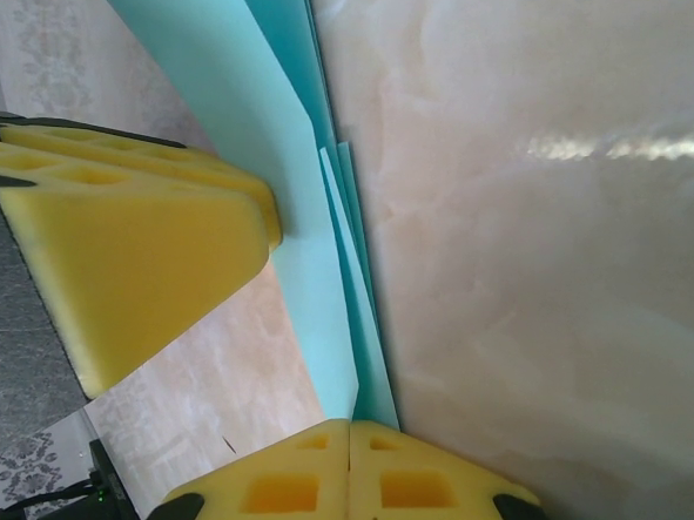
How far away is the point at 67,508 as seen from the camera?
399 millimetres

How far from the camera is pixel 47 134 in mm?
93

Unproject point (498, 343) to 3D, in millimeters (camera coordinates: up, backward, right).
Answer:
(-12, -64, 21)

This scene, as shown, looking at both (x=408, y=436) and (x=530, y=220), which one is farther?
(x=408, y=436)

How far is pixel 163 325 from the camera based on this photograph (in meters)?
0.07

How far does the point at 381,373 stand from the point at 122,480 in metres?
0.40

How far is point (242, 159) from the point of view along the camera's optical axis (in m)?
0.10

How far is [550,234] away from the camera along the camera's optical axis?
0.06 metres

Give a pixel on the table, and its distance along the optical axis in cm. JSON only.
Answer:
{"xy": [537, 276], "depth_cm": 5.8}

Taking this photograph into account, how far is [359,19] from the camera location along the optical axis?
0.07m

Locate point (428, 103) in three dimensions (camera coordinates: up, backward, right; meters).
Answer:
(0.022, -0.066, 0.012)

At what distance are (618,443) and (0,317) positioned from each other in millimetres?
75

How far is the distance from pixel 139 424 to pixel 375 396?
9.68 inches

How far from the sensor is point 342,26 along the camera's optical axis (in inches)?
3.03

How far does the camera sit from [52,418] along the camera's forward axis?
6.1cm

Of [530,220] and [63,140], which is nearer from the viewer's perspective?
[530,220]

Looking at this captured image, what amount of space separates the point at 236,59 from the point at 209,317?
84mm
